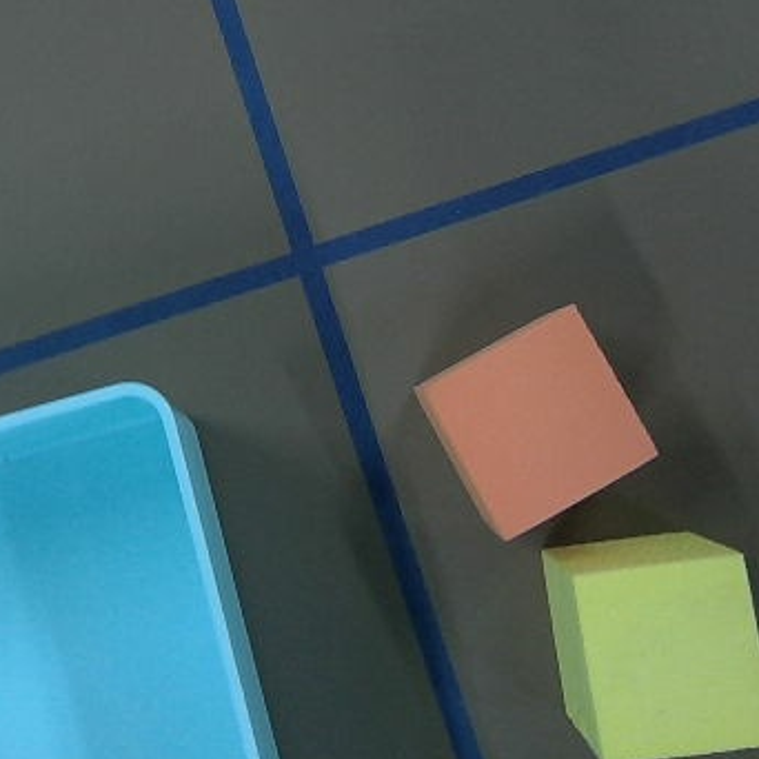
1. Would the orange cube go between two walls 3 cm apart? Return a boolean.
False
